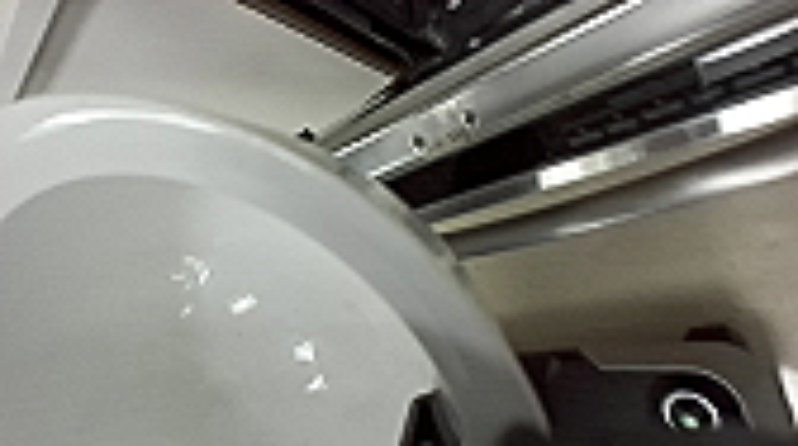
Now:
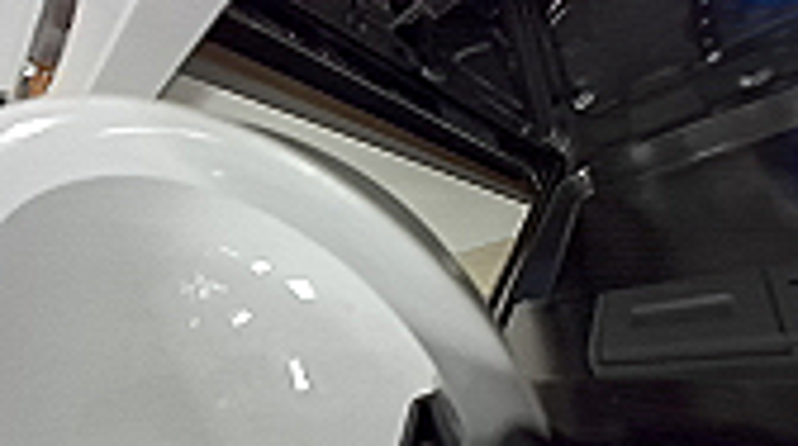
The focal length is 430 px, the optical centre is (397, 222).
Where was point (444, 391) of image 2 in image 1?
on the gripper
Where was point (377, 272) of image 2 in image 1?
moved
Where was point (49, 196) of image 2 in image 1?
moved
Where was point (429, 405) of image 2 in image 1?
on the gripper
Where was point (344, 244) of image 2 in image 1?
moved
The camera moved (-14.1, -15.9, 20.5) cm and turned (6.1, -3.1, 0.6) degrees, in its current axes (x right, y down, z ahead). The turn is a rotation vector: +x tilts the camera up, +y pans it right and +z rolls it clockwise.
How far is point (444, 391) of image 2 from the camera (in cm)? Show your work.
Same point in image 1: it moves with the camera, so can't triangulate
Estimated depth ≈ 9.2 cm
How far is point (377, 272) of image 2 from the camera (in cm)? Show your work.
Same point in image 1: it moved, so can't triangulate
Estimated depth ≈ 9.8 cm
